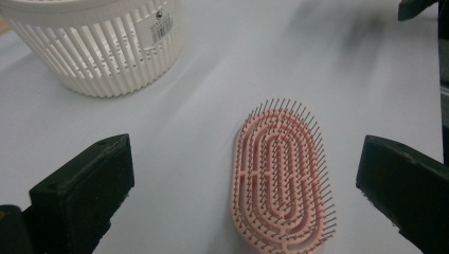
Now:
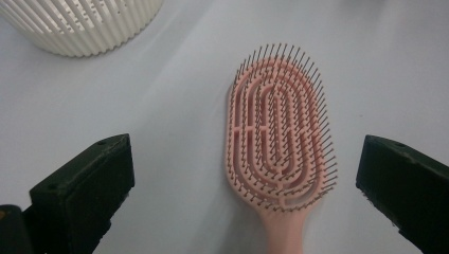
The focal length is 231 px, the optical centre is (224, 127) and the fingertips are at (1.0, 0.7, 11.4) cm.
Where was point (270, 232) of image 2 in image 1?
out of view
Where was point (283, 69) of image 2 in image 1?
[286, 120]
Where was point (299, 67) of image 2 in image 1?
[300, 119]
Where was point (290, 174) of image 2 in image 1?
[292, 219]
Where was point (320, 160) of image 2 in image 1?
[320, 207]
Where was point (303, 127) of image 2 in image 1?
[304, 175]
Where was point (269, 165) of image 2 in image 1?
[272, 210]
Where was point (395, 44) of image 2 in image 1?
[386, 102]
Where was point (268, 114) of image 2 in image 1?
[272, 161]
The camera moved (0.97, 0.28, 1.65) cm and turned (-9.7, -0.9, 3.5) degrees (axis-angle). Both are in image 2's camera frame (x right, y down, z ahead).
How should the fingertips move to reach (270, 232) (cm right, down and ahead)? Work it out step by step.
Same point in image 1: out of view, so can't triangulate
Depth ≈ 13.3 cm
Right of the camera = (x − centre x) × depth / focal length = (270 − 224) × 13.3 / 231 = 2.6 cm
Down from the camera = (y − centre y) × depth / focal length = (232 − 127) × 13.3 / 231 = 6.0 cm
From the fingertips = (right, down, depth) − fingertips = (2.6, 6.0, 13.3) − (1.0, 0.7, 11.4) = (1.6, 5.3, 1.9) cm
Would the fingertips close on that exact spot? no
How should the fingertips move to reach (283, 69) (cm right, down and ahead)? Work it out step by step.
Same point in image 1: (286, 120)
Lens distortion: small
Corrected for the turn = (286, 120) rotated by (9.7, 0.9, -3.5) degrees = (290, 76)
Shift in x = 290 − 283 = 7 px, too small to triangulate
Depth ≈ 19.0 cm
Right of the camera = (x − centre x) × depth / focal length = (283 − 224) × 19.0 / 231 = 4.9 cm
Down from the camera = (y − centre y) × depth / focal length = (69 − 127) × 19.0 / 231 = -4.8 cm
From the fingertips = (right, down, depth) − fingertips = (4.9, -4.8, 19.0) − (1.0, 0.7, 11.4) = (3.9, -5.5, 7.6) cm
Would the fingertips close on that exact spot? no
